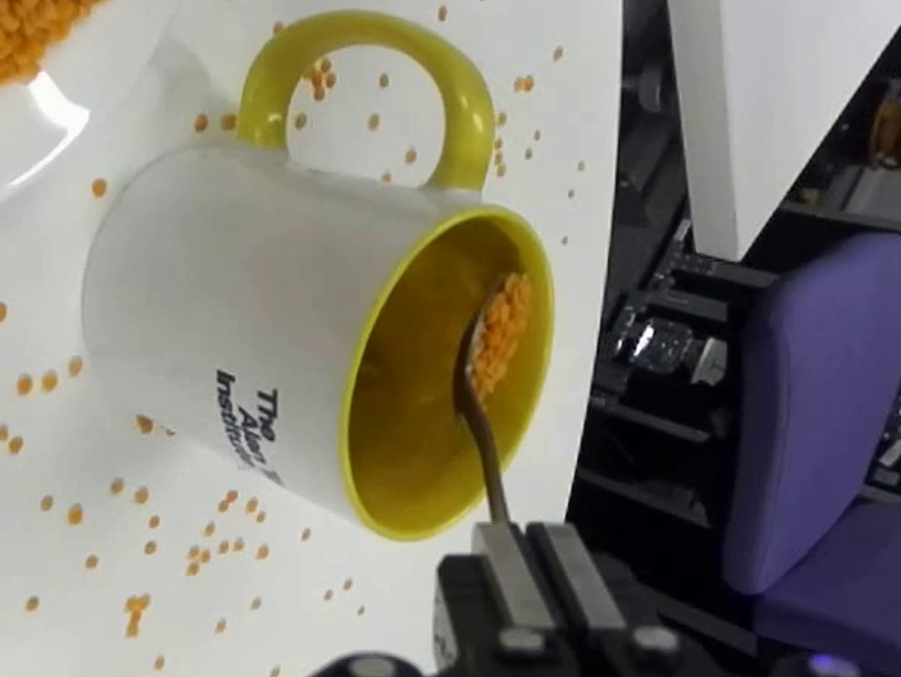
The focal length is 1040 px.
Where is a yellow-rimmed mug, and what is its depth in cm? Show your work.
Pixel: (292, 280)
Endpoints: (246, 466), (449, 46)
Apparent span = sqrt((449 - 246)**2 + (466 - 46)**2) = 466 px
Real span ~ 10.7 cm
Distance = focal length * real span / apparent span = 1040 * 10.7 / 466 = 23.9 cm
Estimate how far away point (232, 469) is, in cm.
34.3
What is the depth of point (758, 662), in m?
1.478
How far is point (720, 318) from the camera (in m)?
1.978
